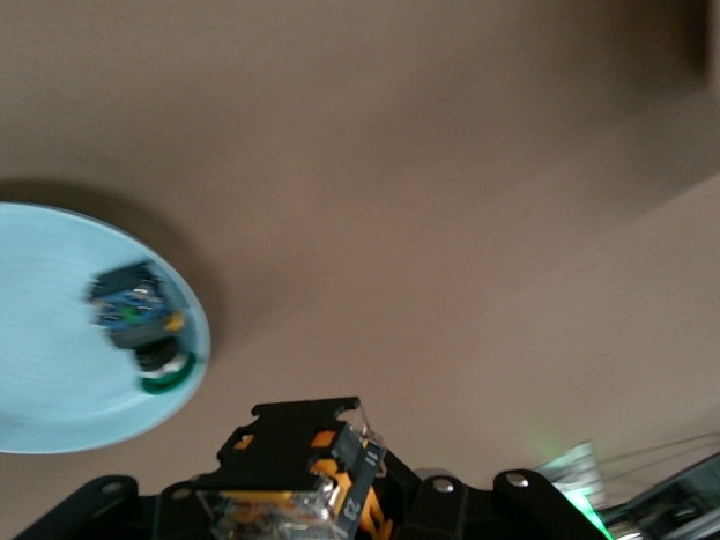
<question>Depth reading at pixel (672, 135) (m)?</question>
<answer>0.325 m</answer>
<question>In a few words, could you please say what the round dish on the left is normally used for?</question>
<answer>Serving food</answer>
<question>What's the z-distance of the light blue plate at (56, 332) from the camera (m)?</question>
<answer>0.277 m</answer>
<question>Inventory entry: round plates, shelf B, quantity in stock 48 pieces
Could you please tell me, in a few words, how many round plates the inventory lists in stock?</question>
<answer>48 pieces</answer>
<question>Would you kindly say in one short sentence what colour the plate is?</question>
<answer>The plate is light blue.</answer>
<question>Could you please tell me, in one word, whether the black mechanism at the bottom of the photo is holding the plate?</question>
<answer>No</answer>
